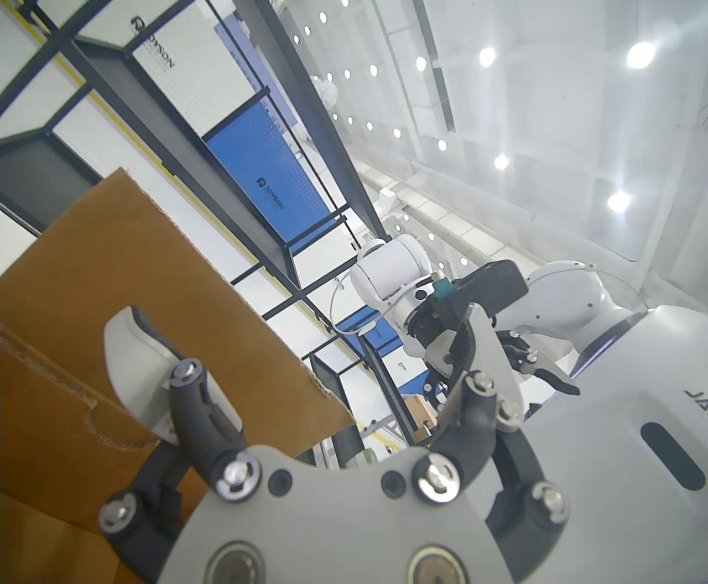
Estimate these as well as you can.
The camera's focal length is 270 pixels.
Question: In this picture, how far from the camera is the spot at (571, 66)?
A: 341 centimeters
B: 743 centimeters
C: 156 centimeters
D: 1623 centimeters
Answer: A

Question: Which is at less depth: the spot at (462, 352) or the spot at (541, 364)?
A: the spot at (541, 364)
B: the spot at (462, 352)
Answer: B

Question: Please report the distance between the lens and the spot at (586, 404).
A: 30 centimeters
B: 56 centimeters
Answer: A

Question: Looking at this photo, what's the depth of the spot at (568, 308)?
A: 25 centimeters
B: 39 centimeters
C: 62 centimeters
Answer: B

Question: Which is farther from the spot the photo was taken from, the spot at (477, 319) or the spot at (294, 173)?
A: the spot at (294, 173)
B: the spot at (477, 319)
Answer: A

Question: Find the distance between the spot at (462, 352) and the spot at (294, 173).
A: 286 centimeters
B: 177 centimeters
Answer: A

